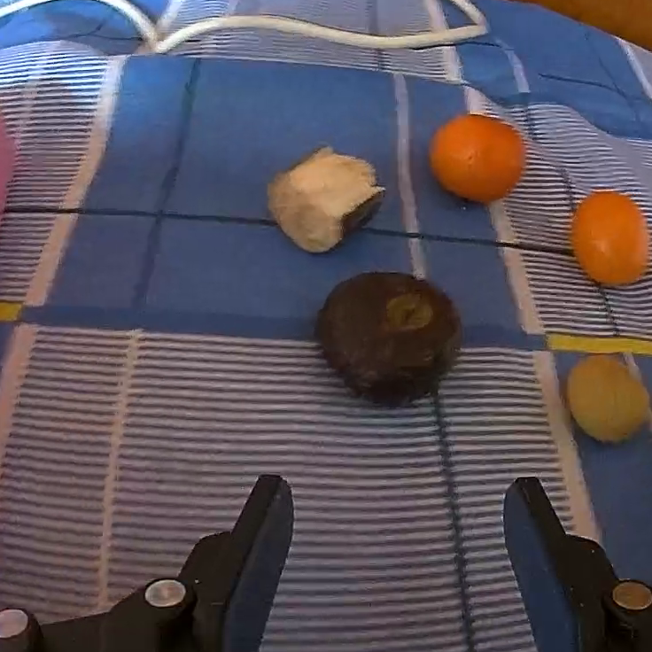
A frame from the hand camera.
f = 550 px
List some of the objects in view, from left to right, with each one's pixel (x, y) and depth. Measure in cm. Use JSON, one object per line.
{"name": "dark brown mushroom", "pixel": [391, 338], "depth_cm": 15.1}
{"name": "orange tomato", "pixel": [477, 158], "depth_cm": 20.3}
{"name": "orange tomato", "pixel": [610, 238], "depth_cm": 20.0}

